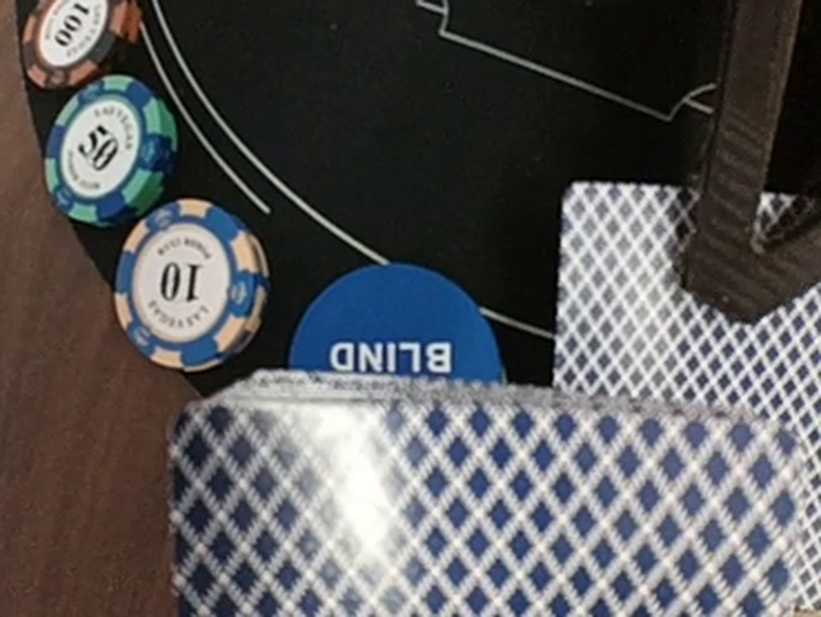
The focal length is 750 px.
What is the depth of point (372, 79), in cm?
17.7
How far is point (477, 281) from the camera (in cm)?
16.4
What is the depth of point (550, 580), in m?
0.061
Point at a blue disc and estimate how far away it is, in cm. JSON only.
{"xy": [401, 319], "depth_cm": 16.2}
